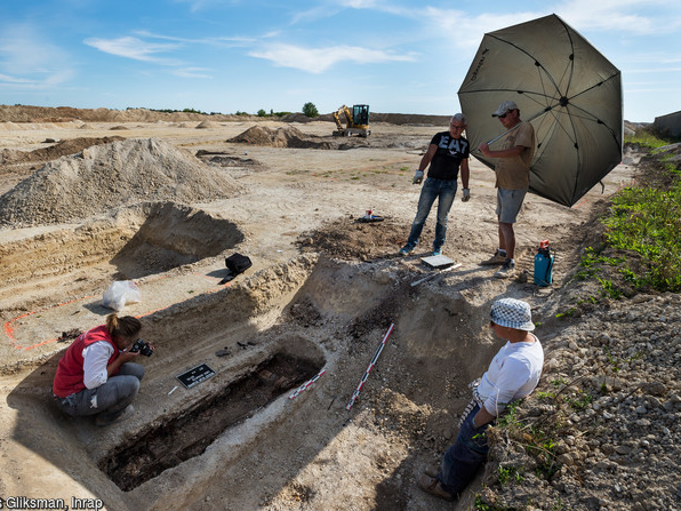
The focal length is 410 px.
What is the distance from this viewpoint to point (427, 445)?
4.46m

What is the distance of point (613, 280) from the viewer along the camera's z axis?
5.05m

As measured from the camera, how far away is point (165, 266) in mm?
8782

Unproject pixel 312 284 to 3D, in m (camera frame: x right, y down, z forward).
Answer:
(-0.48, 0.48, 6.86)

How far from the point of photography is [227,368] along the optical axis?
5347 mm

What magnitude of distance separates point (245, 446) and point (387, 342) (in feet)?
7.53

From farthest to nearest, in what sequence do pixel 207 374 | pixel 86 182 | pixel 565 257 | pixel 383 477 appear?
pixel 86 182
pixel 565 257
pixel 207 374
pixel 383 477

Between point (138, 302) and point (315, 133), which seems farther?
point (315, 133)

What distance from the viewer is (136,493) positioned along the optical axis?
370cm

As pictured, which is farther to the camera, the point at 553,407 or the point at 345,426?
the point at 345,426

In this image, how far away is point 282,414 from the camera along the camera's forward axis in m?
4.76

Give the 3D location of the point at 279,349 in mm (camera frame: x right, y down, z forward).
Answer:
(-890, 1354, 5920)

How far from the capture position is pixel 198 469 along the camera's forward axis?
402cm

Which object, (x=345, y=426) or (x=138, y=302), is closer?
(x=345, y=426)

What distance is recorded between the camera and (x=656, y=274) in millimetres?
4938

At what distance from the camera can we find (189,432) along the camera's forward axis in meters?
4.72

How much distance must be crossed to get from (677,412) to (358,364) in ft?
10.9

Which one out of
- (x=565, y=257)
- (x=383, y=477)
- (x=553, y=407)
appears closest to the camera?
(x=553, y=407)

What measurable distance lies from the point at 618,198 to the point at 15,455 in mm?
11168

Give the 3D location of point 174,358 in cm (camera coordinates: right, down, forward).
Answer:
(-223, 138, 542)

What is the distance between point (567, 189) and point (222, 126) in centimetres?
3671

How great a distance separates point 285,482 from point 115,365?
6.88 feet

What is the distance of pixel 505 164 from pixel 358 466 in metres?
4.05
